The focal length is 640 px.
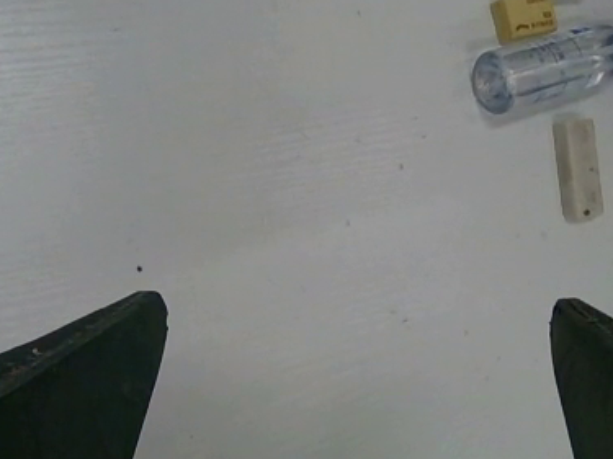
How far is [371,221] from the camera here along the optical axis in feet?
0.97

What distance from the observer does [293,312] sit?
0.924 ft

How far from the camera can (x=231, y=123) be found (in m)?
0.28

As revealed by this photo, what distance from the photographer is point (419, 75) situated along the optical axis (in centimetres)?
31.0

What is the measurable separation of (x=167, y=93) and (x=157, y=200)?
4.4 cm

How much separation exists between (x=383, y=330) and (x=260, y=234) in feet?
0.24

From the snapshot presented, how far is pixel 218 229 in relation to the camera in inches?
10.68

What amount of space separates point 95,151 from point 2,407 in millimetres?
180

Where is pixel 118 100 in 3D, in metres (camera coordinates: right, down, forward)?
(-0.073, -0.051, 0.260)

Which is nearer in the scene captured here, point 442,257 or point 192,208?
point 192,208

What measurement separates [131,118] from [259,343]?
0.11m

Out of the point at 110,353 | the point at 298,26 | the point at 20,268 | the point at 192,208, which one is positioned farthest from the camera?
the point at 298,26

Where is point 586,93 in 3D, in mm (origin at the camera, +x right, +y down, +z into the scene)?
(160, -78, 350)

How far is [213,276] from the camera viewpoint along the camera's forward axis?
0.885 feet

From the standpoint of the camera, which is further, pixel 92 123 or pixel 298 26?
pixel 298 26

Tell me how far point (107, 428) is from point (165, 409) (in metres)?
0.14

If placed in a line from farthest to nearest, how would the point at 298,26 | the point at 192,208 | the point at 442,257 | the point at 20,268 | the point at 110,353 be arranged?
1. the point at 442,257
2. the point at 298,26
3. the point at 192,208
4. the point at 20,268
5. the point at 110,353

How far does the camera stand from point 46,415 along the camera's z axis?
101 millimetres

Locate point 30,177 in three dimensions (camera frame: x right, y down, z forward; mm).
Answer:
(-101, -19, 248)

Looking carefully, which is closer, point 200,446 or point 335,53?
point 200,446

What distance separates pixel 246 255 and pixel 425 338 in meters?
0.10

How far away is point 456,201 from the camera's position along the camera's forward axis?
0.32 metres

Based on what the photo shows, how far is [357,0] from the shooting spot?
30.0cm
